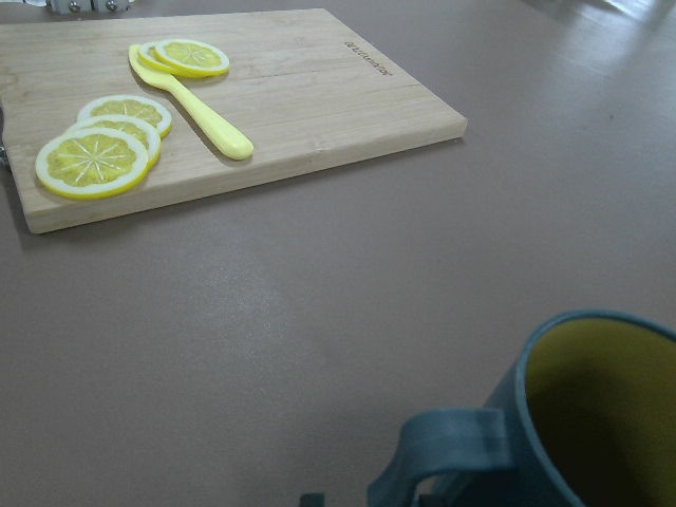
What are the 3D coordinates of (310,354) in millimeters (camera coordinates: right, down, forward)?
(-14, 49, 245)

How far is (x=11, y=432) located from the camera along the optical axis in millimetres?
195

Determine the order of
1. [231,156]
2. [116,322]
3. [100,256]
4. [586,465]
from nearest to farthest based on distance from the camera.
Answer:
[586,465] < [116,322] < [100,256] < [231,156]

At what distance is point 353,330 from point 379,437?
0.194ft

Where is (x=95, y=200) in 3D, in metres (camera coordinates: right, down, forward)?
(-0.134, -0.031, 0.270)

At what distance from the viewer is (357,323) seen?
0.863 ft

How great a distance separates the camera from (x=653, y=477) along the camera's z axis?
17.6 cm

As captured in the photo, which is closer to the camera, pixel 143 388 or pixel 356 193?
pixel 143 388

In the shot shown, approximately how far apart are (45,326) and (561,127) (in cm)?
45.3

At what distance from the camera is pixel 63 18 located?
0.44 metres

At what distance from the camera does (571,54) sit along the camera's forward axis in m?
0.62

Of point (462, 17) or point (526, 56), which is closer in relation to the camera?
point (526, 56)

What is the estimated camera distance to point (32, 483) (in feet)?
0.60

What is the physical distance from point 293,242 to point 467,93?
11.37 inches

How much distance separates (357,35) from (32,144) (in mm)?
330

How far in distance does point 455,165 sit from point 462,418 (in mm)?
285

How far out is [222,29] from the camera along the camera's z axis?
45.6 cm

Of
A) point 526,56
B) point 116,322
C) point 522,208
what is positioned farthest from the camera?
point 526,56

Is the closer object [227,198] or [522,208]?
[227,198]

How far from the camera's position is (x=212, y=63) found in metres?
0.39

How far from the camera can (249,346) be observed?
242 mm

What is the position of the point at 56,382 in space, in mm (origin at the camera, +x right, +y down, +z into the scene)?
(-122, 55, 212)

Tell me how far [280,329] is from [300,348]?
0.050ft
